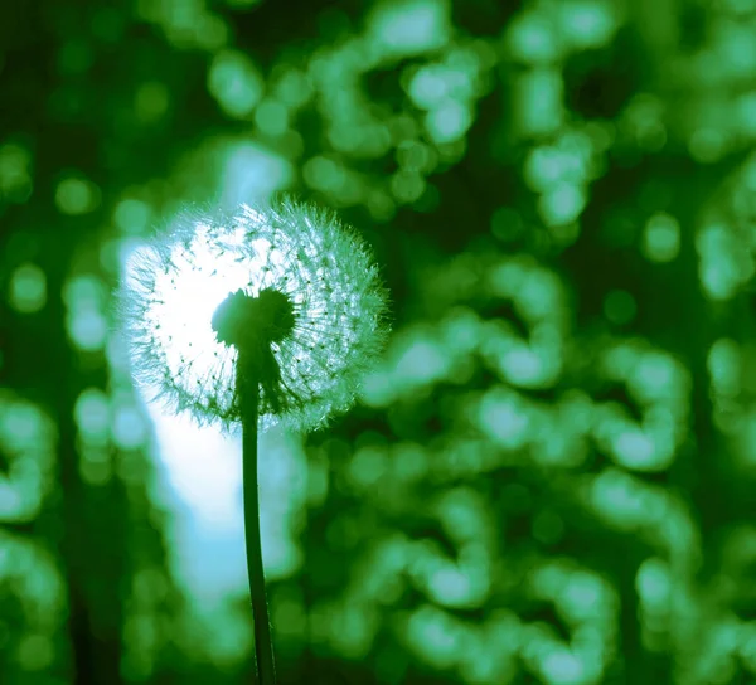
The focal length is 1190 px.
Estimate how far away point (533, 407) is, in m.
0.263
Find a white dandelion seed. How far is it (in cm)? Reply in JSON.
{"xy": [281, 304], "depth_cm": 20.4}
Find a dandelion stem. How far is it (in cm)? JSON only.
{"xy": [255, 530], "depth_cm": 20.3}
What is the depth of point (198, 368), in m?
0.209
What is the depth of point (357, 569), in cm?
26.5
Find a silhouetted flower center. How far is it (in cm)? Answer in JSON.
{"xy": [253, 320], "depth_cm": 20.1}
